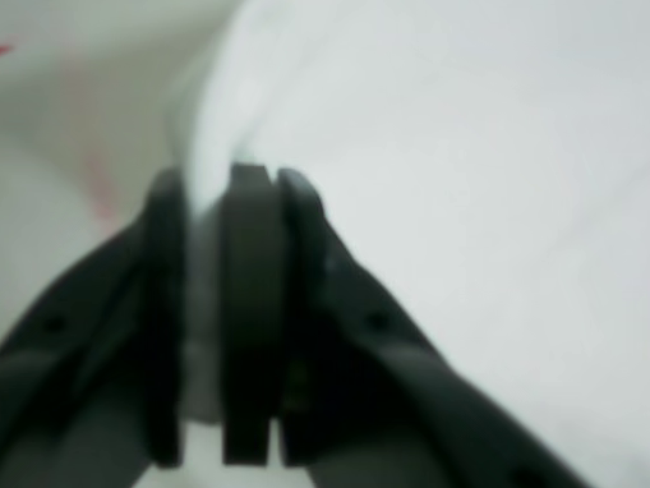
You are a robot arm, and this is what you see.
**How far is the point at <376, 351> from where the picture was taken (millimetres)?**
81

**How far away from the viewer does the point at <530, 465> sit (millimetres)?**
67

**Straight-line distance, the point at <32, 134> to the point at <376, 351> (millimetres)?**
243

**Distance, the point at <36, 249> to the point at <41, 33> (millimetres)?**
91

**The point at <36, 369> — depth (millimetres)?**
72

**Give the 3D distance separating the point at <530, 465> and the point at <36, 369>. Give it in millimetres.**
51

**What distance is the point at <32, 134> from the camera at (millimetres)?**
279

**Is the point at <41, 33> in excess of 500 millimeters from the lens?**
Nope.

